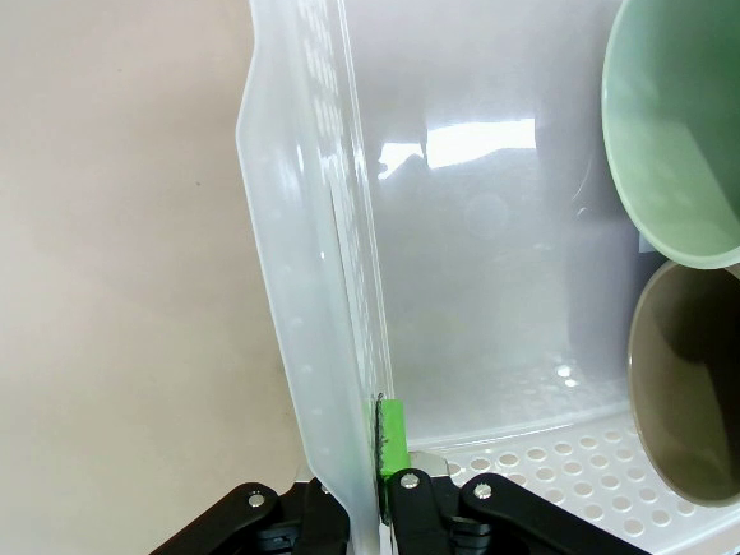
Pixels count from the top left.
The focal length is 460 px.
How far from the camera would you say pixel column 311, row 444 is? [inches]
Roughly 3.5 inches
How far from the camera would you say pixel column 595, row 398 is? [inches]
Roughly 8.0 inches
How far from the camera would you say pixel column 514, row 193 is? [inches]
Roughly 6.9 inches
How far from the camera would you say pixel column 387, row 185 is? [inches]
Roughly 6.8 inches
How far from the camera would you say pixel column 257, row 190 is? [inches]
Roughly 2.9 inches
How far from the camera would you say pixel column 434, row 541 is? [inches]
Roughly 3.1 inches
